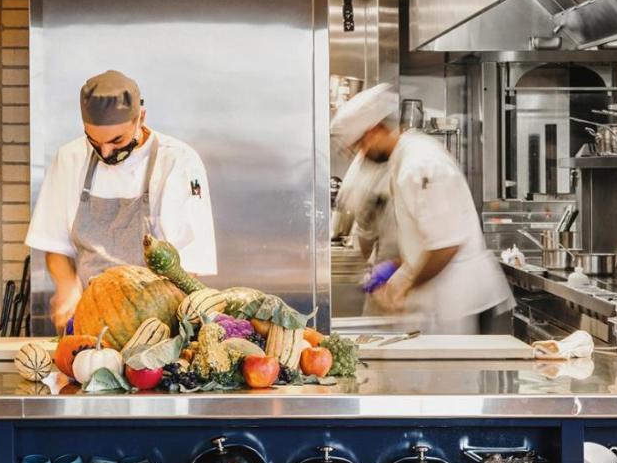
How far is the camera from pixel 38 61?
15.0 feet

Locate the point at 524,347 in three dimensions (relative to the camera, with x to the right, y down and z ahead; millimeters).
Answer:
(620, 334, 3675)

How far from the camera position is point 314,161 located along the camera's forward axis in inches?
184

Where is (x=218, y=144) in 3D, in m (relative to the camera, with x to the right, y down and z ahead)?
(-0.34, -0.33, 4.62)

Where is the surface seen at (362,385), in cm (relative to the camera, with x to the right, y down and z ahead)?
(13, 38, 309)

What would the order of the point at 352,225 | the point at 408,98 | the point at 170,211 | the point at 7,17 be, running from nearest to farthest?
the point at 170,211 < the point at 7,17 < the point at 352,225 < the point at 408,98

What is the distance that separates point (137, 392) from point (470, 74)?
6.32 m

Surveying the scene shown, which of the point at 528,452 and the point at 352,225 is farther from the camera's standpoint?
the point at 352,225

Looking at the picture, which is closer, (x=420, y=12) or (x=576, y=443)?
(x=576, y=443)

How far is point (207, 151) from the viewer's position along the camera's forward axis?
4.62 metres

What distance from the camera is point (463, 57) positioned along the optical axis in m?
8.77

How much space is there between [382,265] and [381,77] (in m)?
2.81

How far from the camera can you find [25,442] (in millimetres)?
3078

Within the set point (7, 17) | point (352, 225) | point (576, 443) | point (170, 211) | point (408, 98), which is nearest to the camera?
point (576, 443)

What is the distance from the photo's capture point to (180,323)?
3067 mm

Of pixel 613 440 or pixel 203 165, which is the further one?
pixel 203 165

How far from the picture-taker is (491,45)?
27.5 ft

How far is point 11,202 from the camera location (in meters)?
5.50

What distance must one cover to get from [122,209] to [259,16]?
0.89 metres

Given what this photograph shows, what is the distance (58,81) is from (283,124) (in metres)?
0.86

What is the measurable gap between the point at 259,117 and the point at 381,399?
75.6 inches

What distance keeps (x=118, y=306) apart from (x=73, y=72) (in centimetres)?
172

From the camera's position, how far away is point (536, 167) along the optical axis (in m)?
8.94
